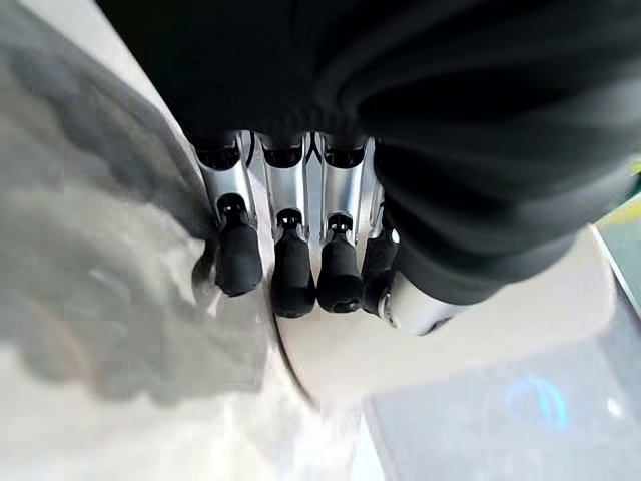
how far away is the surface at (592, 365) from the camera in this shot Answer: 349 mm
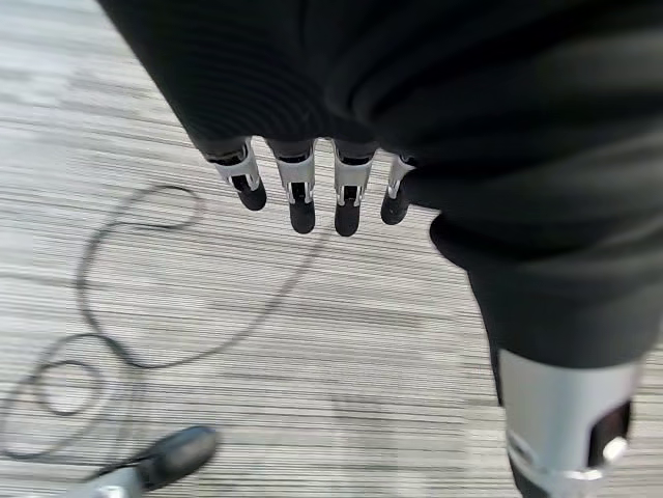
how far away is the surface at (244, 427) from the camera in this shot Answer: 540 mm
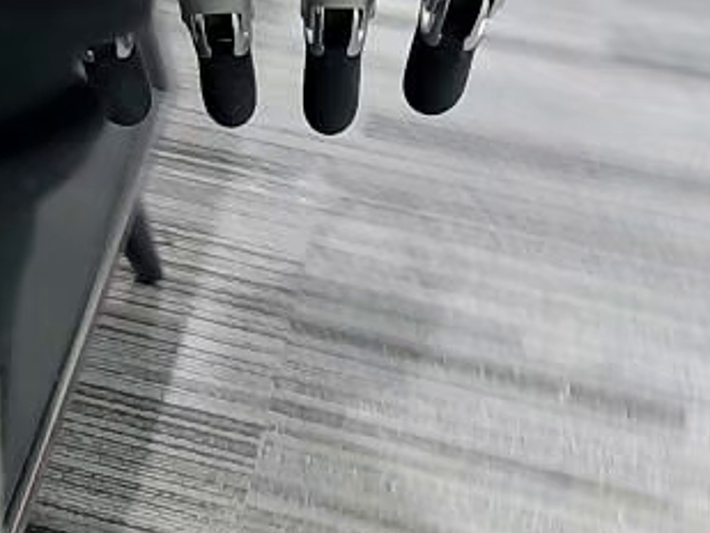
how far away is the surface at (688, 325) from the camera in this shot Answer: 634 mm
